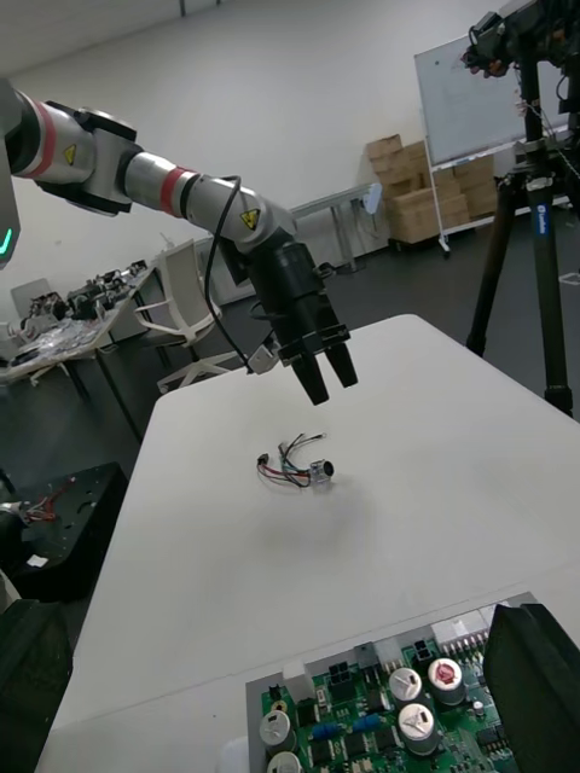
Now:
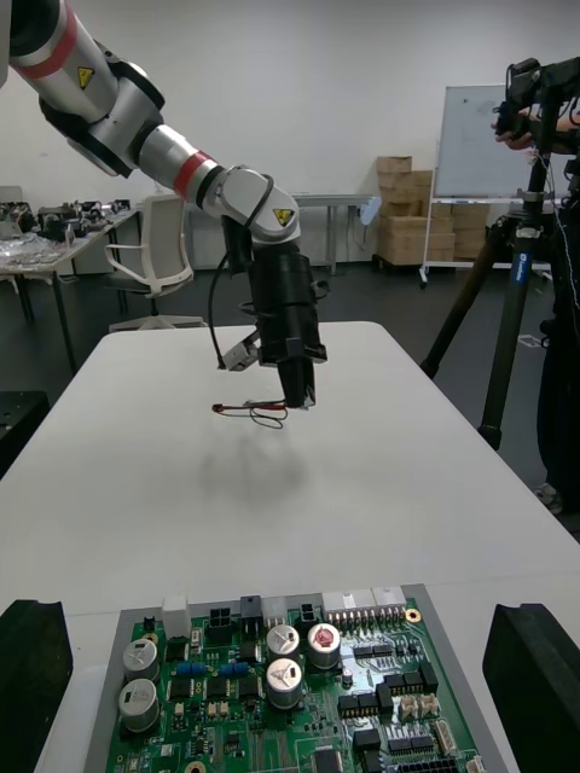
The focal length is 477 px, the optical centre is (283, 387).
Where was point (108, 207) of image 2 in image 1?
[127, 272]
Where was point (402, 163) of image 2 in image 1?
[392, 143]
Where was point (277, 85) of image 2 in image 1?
[249, 109]
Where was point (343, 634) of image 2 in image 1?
[463, 664]
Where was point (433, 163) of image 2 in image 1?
[422, 133]
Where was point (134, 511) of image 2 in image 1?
[230, 568]
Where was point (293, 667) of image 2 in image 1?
[422, 711]
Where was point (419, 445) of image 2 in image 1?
[488, 430]
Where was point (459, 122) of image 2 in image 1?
[437, 85]
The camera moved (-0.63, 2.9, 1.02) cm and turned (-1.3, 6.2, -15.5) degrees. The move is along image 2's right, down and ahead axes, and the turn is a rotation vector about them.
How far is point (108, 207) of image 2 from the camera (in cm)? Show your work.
In image 1: (127, 272)
Lens distortion: small
With the camera's turn undone = (127, 272) rotated by (1.3, -6.2, 15.5) degrees = (107, 209)
Disparity in y = 209 - 207 = 2 px, too small to triangulate
Depth ~ 423.3 cm
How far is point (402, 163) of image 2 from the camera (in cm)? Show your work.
In image 1: (392, 143)
Lens distortion: small
With the camera's turn undone = (392, 143) rotated by (1.3, -6.2, 15.5) degrees = (402, 167)
Disparity in y = 167 - 163 = 4 px, too small to triangulate
Depth ~ 438.2 cm
